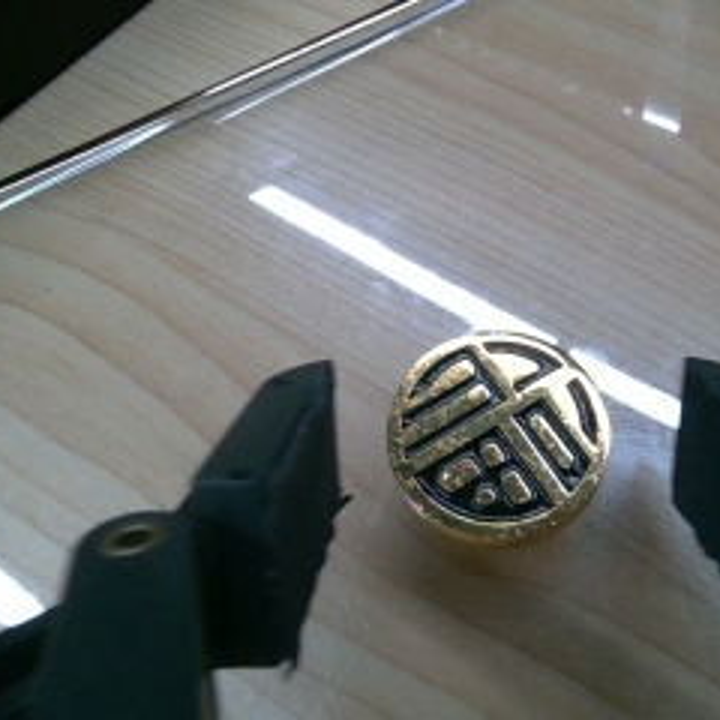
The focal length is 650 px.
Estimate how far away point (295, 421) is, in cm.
8.0
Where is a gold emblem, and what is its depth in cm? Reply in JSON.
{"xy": [499, 433], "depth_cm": 9.7}
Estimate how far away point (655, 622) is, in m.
0.110
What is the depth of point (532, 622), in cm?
11.1
